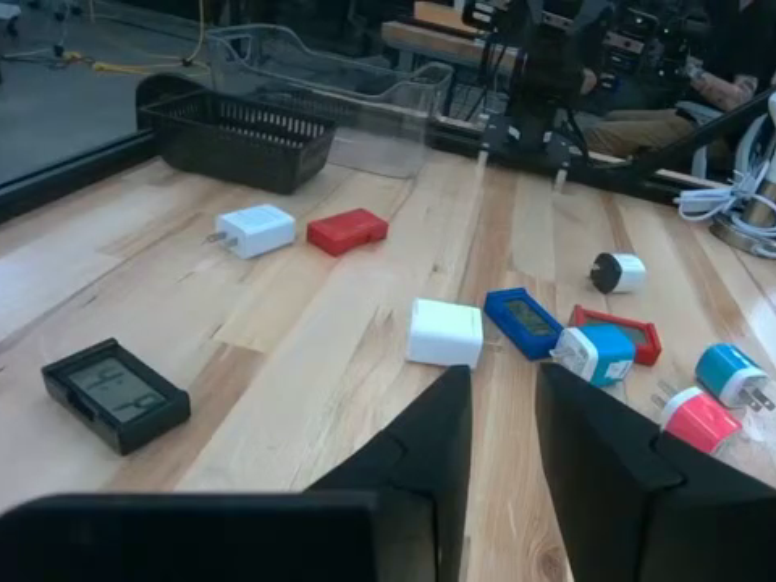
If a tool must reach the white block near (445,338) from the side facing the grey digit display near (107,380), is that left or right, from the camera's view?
left
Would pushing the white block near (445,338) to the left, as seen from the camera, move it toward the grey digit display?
yes
